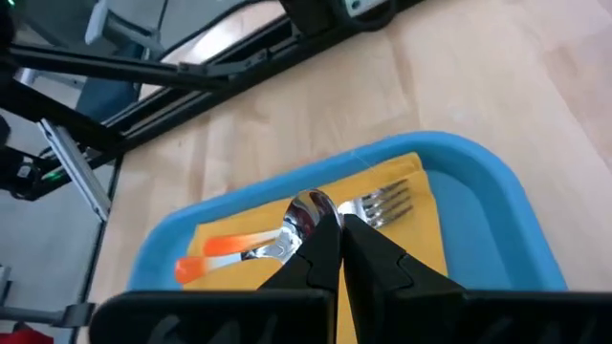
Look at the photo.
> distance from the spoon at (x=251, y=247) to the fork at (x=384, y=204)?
~125 mm
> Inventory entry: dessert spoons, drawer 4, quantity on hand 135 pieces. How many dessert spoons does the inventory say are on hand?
135 pieces
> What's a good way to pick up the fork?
Grip it by the handle and keep clear of the tines.
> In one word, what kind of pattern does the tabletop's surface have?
Woodgrain
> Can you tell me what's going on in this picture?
A dark gripper is held over a blue tray on a light wooden table, with a fork and a spoon with orange-and-white handles lying on a yellow-orange cloth or napkin in the tray.
